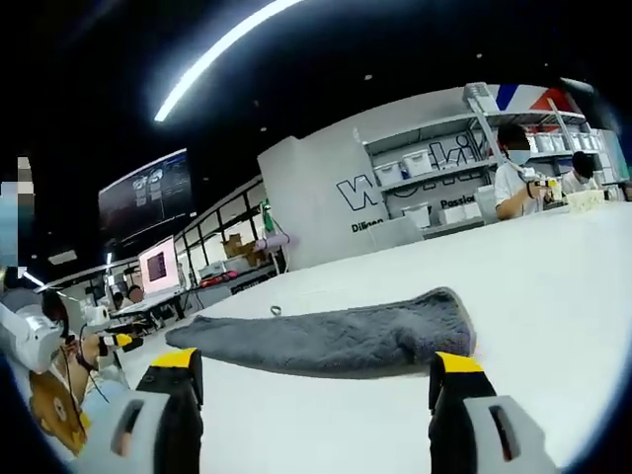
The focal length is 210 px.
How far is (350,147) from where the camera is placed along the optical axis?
258.6 cm

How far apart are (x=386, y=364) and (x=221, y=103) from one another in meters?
2.888

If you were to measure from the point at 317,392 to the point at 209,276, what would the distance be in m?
3.019

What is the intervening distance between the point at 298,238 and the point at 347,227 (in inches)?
28.95

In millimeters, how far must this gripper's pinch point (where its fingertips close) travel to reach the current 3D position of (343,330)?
169

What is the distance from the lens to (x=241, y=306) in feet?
2.386

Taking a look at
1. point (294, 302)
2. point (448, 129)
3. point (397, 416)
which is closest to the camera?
point (397, 416)

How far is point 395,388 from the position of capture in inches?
6.42

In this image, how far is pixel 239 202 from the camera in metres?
4.173

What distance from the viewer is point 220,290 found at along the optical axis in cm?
230.0

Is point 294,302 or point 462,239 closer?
point 294,302

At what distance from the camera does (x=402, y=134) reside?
191.3 cm

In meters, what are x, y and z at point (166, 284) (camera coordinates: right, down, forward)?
(-0.671, 0.139, 0.743)

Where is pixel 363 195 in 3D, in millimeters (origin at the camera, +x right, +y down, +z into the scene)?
(603, -762, 2590)

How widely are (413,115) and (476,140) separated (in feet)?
3.171

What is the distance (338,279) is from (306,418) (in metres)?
0.594

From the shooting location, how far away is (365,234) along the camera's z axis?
265.4 centimetres

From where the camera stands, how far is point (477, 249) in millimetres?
497

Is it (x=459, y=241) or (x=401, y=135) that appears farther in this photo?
(x=401, y=135)

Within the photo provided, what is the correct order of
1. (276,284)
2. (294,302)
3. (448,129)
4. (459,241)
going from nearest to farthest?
1. (294,302)
2. (459,241)
3. (276,284)
4. (448,129)

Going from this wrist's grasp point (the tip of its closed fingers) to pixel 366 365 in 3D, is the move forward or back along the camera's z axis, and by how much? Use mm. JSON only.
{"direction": "forward", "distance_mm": 69}

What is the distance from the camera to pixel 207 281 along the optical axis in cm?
249.2

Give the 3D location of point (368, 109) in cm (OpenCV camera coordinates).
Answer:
(74.7, -210.5, 243.4)

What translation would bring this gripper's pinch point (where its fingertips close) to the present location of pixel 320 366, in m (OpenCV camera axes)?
(-0.008, 0.082, 0.099)

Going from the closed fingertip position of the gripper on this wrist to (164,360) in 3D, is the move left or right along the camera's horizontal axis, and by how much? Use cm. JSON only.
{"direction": "left", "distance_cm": 8.7}

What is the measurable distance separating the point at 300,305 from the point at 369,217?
2250 mm
